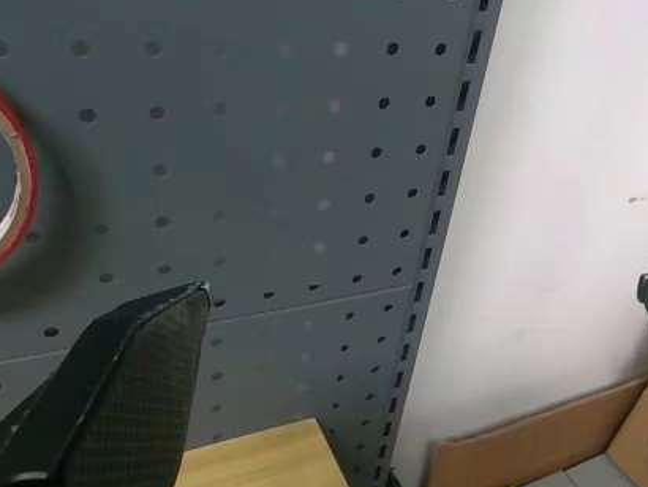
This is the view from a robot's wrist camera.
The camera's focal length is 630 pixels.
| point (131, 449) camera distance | 75 mm |
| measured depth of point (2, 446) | 64 mm |
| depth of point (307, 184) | 291 mm |
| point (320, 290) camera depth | 338 mm |
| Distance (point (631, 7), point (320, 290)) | 272 mm |
